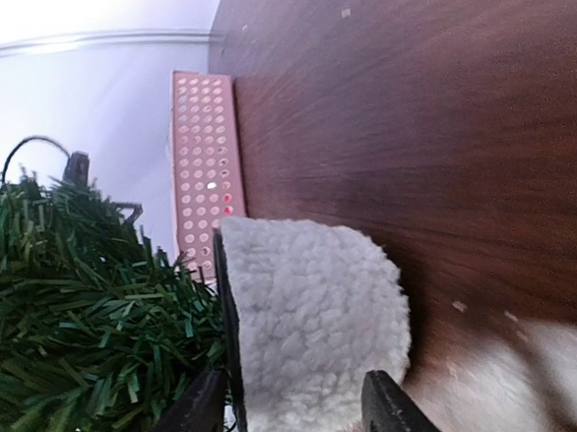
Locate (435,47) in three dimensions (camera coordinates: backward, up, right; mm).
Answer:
(-102, 60, 53)

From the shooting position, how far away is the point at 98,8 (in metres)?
0.534

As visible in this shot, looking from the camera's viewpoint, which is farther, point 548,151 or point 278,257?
point 278,257

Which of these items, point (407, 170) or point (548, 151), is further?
point (407, 170)

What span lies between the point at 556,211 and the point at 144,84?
0.818 meters

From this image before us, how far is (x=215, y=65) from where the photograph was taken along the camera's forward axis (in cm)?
59.3

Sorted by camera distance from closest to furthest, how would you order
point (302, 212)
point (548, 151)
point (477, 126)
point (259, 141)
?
point (548, 151)
point (477, 126)
point (302, 212)
point (259, 141)

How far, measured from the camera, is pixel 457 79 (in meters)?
0.095

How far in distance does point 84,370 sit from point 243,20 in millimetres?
403

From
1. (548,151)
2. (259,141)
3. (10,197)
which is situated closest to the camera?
(548,151)

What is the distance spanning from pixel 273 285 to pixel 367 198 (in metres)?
0.076

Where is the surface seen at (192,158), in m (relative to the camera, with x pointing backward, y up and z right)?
(-0.372, 0.066, -0.111)

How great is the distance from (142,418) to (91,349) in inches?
1.19

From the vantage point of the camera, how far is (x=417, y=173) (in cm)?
12.0

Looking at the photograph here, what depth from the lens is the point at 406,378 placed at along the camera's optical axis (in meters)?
0.130

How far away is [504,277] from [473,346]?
28 millimetres

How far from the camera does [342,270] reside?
0.111m

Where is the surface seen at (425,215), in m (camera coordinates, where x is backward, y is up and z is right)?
(-0.118, 0.000, 0.051)

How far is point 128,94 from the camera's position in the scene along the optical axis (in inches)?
27.18

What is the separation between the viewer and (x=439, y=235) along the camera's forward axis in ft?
0.365

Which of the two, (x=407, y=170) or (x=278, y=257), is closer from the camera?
(x=278, y=257)

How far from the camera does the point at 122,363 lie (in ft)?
0.324

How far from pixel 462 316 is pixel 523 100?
0.238 feet
